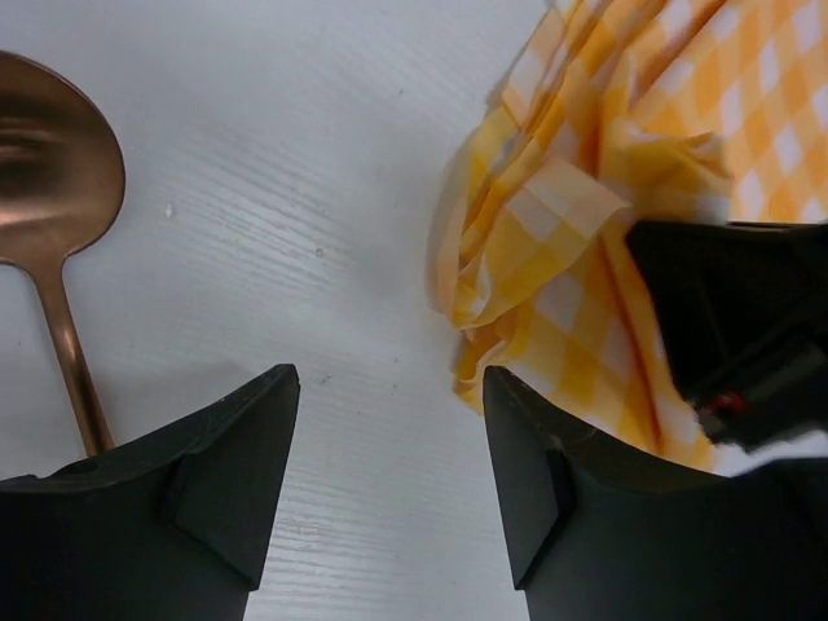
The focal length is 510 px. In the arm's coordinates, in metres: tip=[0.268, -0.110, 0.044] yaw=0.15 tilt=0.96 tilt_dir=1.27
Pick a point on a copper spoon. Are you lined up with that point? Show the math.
Copper spoon: pixel (61, 162)
Where the gripper would land, going straight down: (341, 356)
Offset right in the picture ≈ -0.081 m
Offset up in the picture ≈ 0.056 m
Picture right, in the arm's axes = (cos(yaw), sin(yaw)) = (cos(0.15), sin(0.15)) = (0.989, 0.149)
Picture up, in the arm's axes = (-sin(yaw), cos(yaw)) = (-0.149, 0.989)
Move = offset right * picture right + offset up * picture up = -0.081 * (0.989, 0.149) + 0.056 * (-0.149, 0.989) = (-0.088, 0.043) m
Target = tip + move = (0.268, -0.110) + (-0.088, 0.043) = (0.180, -0.067) m
Distance to move = sqrt((-0.088)^2 + 0.043^2) = 0.098 m
Lined up (within 0.02 m)? 0.098 >= 0.02, so no
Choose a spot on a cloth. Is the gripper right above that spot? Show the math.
Cloth: pixel (656, 109)
Where the gripper would land, going straight down: (341, 356)
Offset right in the picture ≈ 0.145 m
Offset up in the picture ≈ 0.104 m
Picture right, in the arm's axes = (cos(yaw), sin(yaw)) = (cos(0.15), sin(0.15)) = (0.989, 0.149)
Picture up, in the arm's axes = (-sin(yaw), cos(yaw)) = (-0.149, 0.989)
Move = offset right * picture right + offset up * picture up = 0.145 * (0.989, 0.149) + 0.104 * (-0.149, 0.989) = (0.128, 0.124) m
Target = tip + move = (0.268, -0.110) + (0.128, 0.124) = (0.396, 0.014) m
Distance to move = sqrt(0.128^2 + 0.124^2) = 0.178 m
Lined up (within 0.02 m)? 0.178 >= 0.02, so no
